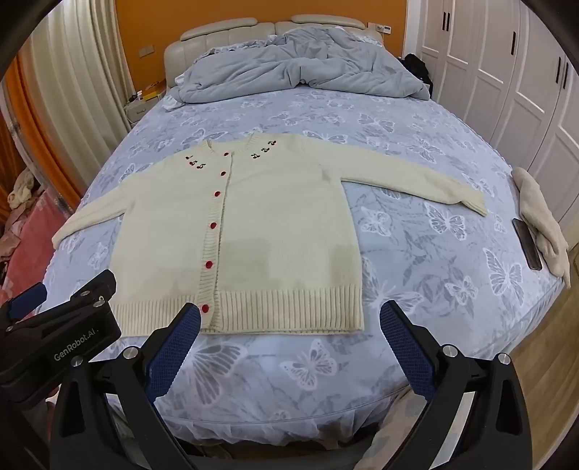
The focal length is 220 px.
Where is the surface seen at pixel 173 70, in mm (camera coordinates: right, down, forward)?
(-941, -1387, 1201)

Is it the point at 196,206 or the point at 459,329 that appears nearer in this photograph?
the point at 459,329

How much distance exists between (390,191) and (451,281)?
23.0 centimetres

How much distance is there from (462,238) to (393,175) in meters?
0.221

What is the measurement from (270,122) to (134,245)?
553 millimetres

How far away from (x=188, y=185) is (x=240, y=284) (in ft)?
0.990

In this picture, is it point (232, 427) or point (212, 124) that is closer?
point (232, 427)

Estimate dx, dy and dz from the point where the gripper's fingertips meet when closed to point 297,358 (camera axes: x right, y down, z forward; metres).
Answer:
(0.008, 0.117, 0.142)

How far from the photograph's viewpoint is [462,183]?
473 mm

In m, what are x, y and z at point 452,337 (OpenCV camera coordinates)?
(0.254, 0.147, 0.260)

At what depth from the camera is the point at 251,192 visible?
1.506 feet

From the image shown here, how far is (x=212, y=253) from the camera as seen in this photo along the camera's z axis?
1.223 feet

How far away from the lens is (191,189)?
0.475 metres

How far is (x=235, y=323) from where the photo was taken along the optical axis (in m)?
0.303

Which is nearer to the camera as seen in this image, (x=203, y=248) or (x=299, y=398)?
(x=299, y=398)

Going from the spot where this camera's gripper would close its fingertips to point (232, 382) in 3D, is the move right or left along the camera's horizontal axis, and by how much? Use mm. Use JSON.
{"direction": "left", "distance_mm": 80}

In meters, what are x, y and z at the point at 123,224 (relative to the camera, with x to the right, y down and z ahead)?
(-0.396, -0.046, 0.422)

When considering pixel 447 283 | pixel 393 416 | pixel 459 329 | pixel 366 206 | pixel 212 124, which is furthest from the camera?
pixel 212 124

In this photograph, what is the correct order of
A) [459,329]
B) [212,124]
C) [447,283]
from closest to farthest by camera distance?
[459,329]
[447,283]
[212,124]

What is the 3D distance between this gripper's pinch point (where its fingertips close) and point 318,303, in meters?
0.198

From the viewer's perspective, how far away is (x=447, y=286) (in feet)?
1.030

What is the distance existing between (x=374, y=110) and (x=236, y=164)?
624 millimetres

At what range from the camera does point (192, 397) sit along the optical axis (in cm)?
23.7

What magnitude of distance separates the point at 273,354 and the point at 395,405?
0.191 m

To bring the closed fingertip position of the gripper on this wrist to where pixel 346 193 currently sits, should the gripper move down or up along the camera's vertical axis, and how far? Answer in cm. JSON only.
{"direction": "up", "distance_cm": 14.1}

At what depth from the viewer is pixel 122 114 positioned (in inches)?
49.95

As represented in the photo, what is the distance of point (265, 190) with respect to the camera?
0.459 m
